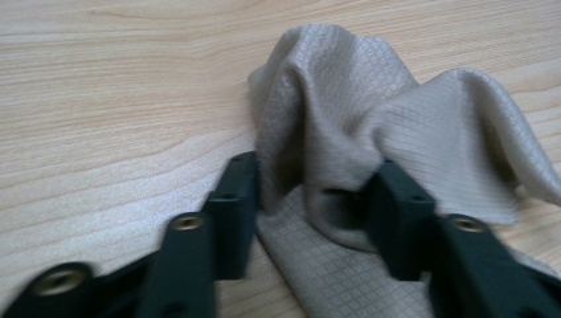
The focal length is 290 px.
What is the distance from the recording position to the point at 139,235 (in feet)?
0.328

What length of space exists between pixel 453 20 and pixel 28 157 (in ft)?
0.794

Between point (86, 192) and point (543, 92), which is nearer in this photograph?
point (86, 192)

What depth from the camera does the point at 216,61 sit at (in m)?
0.146

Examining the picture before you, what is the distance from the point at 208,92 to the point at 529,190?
0.134m

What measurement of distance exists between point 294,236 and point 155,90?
0.309 ft

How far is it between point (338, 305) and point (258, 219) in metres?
0.033

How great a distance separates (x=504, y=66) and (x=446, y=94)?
0.103 meters

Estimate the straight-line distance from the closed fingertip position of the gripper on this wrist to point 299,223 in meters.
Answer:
0.026

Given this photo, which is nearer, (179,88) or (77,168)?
(77,168)

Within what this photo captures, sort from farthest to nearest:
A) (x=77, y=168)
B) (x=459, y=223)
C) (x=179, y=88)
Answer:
(x=179, y=88) → (x=77, y=168) → (x=459, y=223)

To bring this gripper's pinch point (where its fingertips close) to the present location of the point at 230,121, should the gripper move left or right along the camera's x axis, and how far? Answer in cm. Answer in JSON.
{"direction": "left", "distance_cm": 3.2}

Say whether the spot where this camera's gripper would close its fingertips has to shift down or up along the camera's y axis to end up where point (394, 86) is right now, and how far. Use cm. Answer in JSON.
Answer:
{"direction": "up", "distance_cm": 3.2}

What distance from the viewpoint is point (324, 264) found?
0.279 feet

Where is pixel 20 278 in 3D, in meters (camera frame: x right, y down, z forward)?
(-0.082, 0.038, 0.090)

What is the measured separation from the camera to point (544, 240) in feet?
0.377

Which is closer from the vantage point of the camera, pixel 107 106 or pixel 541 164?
pixel 541 164

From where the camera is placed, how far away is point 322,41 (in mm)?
85

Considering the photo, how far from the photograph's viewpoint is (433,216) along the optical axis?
69 mm

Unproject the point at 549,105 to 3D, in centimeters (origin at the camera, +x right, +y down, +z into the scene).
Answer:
(14.8, -2.9, 15.5)

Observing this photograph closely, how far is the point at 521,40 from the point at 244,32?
0.177 metres

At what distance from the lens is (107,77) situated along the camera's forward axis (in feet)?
0.437

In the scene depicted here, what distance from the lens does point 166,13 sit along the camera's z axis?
0.160 metres

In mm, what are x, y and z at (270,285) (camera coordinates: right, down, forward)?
(-3, 43, 97)

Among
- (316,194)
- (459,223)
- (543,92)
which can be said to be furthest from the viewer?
(543,92)

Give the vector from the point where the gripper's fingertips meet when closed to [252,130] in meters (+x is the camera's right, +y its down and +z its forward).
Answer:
(-0.023, -0.019, 0.015)

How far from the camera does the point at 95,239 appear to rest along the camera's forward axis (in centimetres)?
9.8
